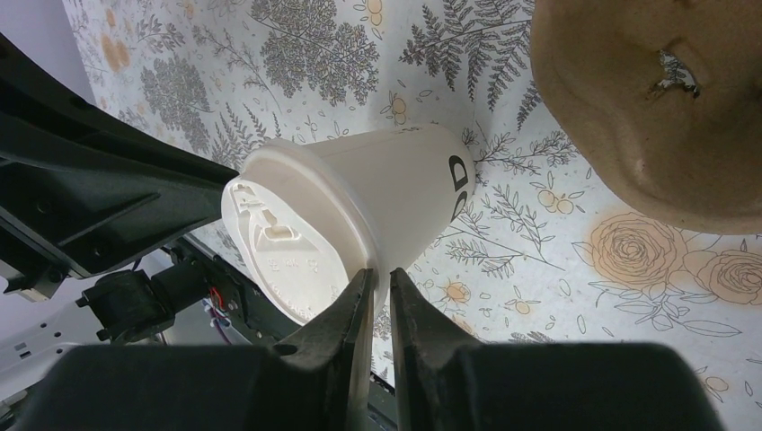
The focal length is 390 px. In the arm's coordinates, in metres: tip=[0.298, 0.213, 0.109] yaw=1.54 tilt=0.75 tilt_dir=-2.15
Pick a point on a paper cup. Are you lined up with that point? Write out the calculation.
Paper cup: pixel (340, 206)
Going straight down, the gripper lands at: (402, 252)
Offset right in the image: about -0.016 m
Offset up in the image: about 0.024 m
Image right, in the arm's axes = (cos(yaw), sin(yaw)) = (cos(1.54), sin(1.54)) = (0.031, 1.000)
Image up, in the arm's axes = (-sin(yaw), cos(yaw)) = (-1.000, 0.031)
Move = offset right * image right + offset up * image up = -0.016 * (0.031, 1.000) + 0.024 * (-1.000, 0.031) = (-0.024, -0.015) m
Target = tip + move = (0.298, 0.213) + (-0.024, -0.015) = (0.274, 0.198) m
Distance to move = sqrt((-0.024)^2 + (-0.015)^2) = 0.028 m
Lined up (within 0.02 m)? 0.028 >= 0.02, so no
